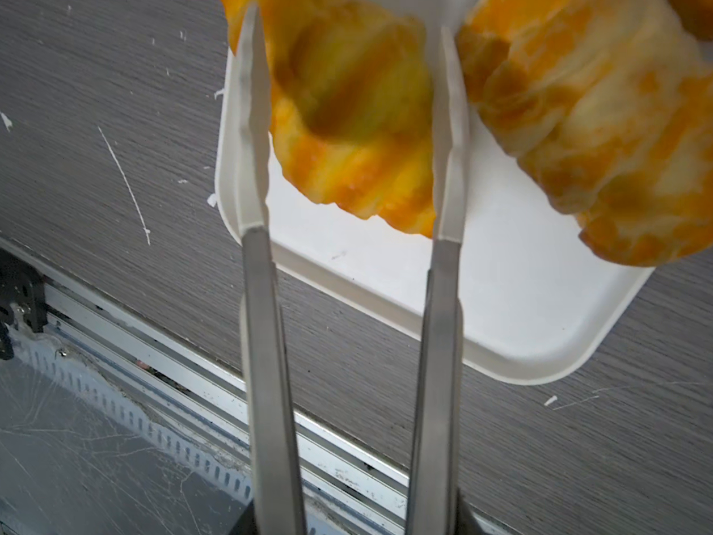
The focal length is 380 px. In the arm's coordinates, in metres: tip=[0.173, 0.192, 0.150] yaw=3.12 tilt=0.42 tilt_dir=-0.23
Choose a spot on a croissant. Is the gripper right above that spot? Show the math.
Croissant: at (350, 112)
Spot straight below the gripper: (451, 301)
Gap right in the image ≈ -0.033 m
Gap up in the image ≈ 0.088 m
Image right, in the arm's axes = (cos(yaw), sin(yaw)) = (cos(3.12), sin(3.12)) = (-1.000, 0.022)
Image up, in the arm's axes = (-sin(yaw), cos(yaw)) = (-0.022, -1.000)
Move = gap right × image right + gap up × image up = -0.033 × (-1.000, 0.022) + 0.088 × (-0.022, -1.000) = (0.031, -0.089) m
New position = tip + move = (0.173, 0.192) + (0.031, -0.089) = (0.204, 0.103) m
Length of the move = √(0.031² + (-0.089)²) = 0.094 m
Lined up (within 0.02 m)? 0.094 ≥ 0.02, so no
